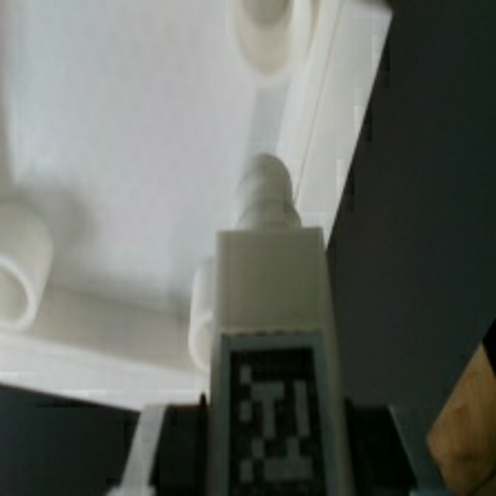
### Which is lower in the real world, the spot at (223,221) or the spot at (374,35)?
The spot at (223,221).

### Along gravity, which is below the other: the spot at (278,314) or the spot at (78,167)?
The spot at (78,167).

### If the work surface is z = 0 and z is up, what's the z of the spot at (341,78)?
1.0 inches.

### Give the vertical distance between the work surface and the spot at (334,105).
1.0 inches.

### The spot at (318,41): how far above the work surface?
1.0 inches.

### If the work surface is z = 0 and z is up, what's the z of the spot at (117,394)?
1.0 inches.

